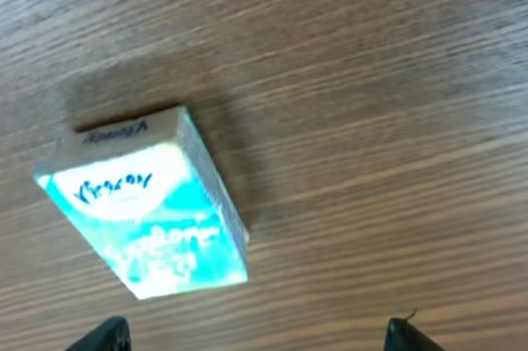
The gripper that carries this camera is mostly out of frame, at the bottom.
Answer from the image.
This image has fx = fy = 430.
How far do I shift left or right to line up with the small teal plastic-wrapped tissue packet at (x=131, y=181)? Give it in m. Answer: 0.04 m to the left, roughly.
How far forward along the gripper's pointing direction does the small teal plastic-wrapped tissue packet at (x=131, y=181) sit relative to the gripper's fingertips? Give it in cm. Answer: Around 5 cm to go.
